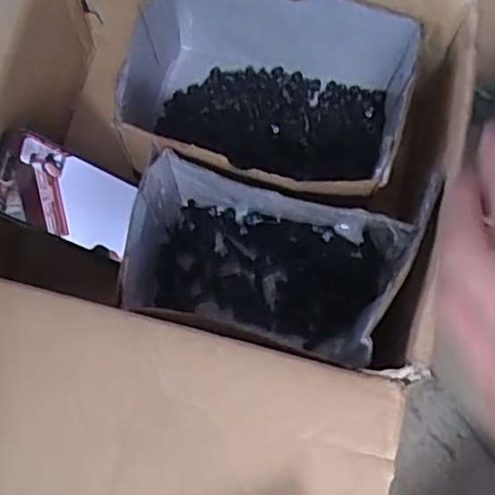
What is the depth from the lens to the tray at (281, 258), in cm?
47.9
